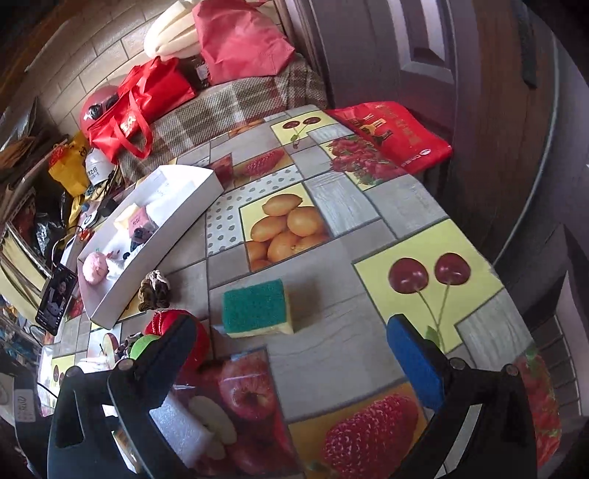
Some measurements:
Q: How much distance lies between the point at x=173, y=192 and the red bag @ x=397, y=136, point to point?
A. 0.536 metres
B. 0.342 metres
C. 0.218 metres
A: A. 0.536 metres
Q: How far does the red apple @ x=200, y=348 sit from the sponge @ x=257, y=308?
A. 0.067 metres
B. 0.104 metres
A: A. 0.067 metres
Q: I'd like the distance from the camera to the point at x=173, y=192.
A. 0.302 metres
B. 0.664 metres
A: A. 0.302 metres
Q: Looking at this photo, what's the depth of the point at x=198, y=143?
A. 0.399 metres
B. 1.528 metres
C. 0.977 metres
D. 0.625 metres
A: D. 0.625 metres
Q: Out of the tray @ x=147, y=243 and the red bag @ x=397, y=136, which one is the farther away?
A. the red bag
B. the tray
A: A. the red bag
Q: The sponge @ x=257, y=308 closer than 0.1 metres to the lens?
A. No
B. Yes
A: A. No
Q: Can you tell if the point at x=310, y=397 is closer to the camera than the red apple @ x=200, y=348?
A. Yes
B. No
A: A. Yes
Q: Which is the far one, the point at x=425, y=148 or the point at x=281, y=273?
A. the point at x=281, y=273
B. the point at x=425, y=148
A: B. the point at x=425, y=148
